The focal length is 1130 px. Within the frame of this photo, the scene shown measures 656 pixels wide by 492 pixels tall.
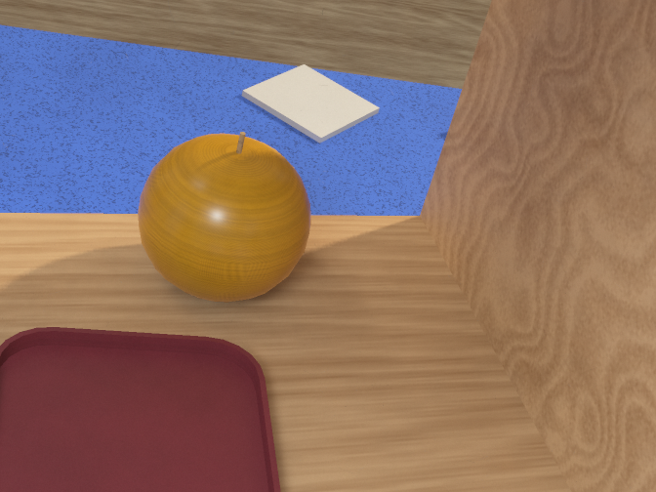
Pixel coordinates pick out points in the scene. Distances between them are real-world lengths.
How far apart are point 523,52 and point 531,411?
16.7cm

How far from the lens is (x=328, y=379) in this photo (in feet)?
1.68

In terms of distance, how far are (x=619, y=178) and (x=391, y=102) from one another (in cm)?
31.8

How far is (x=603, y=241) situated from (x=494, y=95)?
11.7 centimetres

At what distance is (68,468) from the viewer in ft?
1.43

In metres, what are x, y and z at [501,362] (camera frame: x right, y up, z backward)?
(0.084, -0.057, -0.548)

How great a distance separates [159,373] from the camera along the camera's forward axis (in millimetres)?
488

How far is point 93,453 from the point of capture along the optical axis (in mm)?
445

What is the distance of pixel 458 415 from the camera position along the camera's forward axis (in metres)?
0.51

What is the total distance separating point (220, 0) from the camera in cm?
99.8

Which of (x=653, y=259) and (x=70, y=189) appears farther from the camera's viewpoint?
(x=70, y=189)

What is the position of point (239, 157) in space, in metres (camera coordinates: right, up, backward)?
(-0.039, 0.039, -0.504)

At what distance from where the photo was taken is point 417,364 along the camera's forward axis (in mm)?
534

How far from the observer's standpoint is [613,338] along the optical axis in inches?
18.14

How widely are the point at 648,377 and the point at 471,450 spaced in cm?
9.3

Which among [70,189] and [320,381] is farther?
[70,189]

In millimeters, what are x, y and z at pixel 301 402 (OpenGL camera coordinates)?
(-12, -69, -497)

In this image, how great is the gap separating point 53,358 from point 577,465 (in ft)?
0.75

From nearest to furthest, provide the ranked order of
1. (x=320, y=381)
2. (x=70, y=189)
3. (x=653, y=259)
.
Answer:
1. (x=653, y=259)
2. (x=320, y=381)
3. (x=70, y=189)

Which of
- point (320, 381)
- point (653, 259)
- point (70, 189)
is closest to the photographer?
point (653, 259)

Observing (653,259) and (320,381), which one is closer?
(653,259)

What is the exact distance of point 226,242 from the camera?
49.1cm

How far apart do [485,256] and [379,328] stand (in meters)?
0.07
